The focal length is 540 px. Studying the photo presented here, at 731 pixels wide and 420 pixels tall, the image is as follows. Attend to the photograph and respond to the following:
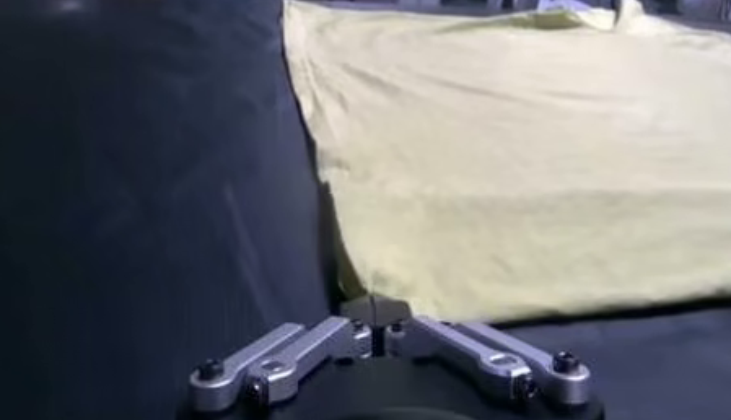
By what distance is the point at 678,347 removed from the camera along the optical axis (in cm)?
24.6

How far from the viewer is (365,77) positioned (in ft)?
1.50

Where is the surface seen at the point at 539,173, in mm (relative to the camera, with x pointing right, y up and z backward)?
(117, 25, -362)

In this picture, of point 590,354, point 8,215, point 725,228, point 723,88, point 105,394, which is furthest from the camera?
point 723,88

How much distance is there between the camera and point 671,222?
32.8cm

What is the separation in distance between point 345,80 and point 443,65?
0.349 feet

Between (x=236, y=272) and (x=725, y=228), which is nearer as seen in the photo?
(x=236, y=272)

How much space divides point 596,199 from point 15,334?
320mm

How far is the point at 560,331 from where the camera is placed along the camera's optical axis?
24.8 centimetres

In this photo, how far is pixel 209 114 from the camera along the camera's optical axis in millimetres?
382

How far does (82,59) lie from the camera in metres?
0.43

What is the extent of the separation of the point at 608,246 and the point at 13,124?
379 mm

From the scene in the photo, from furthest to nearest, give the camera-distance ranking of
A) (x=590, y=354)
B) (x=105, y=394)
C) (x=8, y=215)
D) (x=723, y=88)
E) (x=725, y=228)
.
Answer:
(x=723, y=88) → (x=725, y=228) → (x=8, y=215) → (x=590, y=354) → (x=105, y=394)

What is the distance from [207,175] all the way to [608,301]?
0.754 ft

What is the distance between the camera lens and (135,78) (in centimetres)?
41.6

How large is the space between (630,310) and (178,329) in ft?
0.69

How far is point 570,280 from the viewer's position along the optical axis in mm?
273

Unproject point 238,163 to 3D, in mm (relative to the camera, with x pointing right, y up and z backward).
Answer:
(-80, 29, -335)

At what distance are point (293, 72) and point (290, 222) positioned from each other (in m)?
0.20

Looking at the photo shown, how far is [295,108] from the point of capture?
0.40 metres

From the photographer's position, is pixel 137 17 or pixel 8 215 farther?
pixel 137 17

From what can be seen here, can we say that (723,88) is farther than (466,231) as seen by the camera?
Yes

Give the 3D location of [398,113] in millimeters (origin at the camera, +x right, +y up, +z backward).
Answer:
(25, 75, -410)
